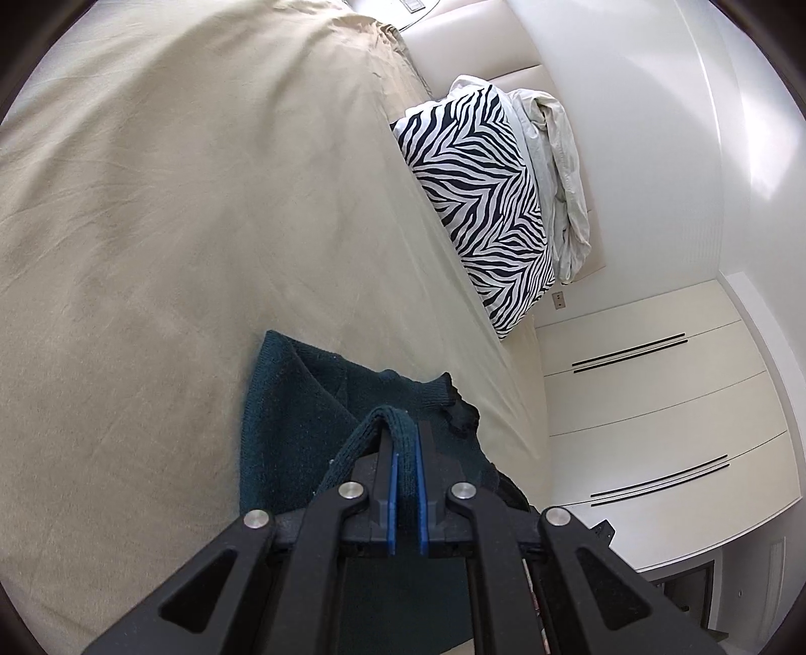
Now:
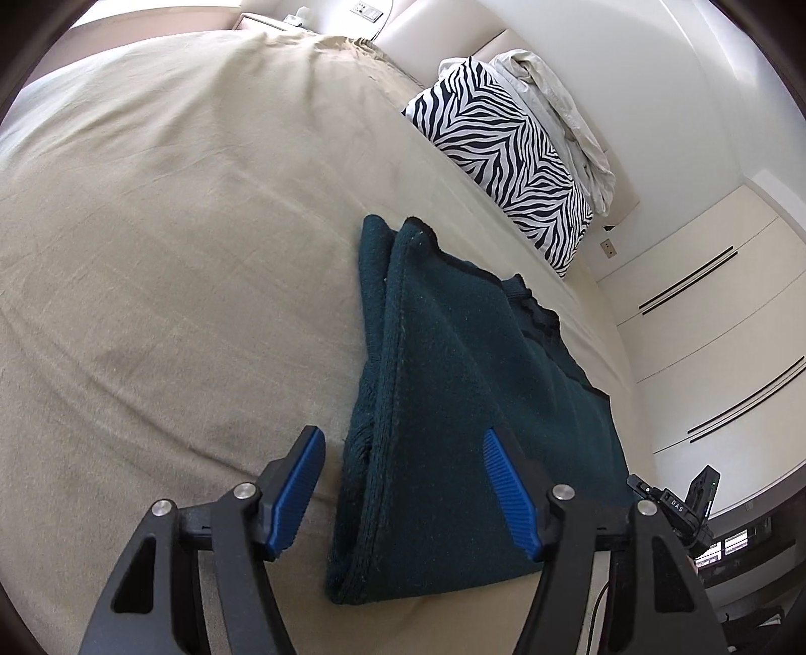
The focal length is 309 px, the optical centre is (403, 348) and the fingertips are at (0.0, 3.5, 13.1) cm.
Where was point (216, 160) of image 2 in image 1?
[83, 240]
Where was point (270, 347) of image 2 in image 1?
[140, 544]
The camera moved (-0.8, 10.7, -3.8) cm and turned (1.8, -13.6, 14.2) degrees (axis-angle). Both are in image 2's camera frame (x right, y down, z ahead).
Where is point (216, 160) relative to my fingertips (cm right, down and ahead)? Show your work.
In image 1: (83, 240)
Lens distortion: too large to triangulate
Estimated depth ≈ 14.2 cm
Right of the camera ≈ -11.9 cm
Down from the camera ≈ -11.9 cm
From the fingertips = (right, down, depth) - fingertips = (-11.9, -11.9, 14.2) - (0.0, 3.5, 13.1) = (-11.9, -15.4, 1.1) cm
Between the fingers? no
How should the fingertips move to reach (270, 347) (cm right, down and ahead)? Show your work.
In image 1: (140, 544)
Lens distortion: too large to triangulate
Estimated depth ≈ 12.6 cm
Right of the camera ≈ -5.8 cm
Down from the camera ≈ 0.0 cm
From the fingertips = (right, down, depth) - fingertips = (-5.8, 0.0, 12.6) - (0.0, 3.5, 13.1) = (-5.8, -3.5, -0.5) cm
Between the fingers? no
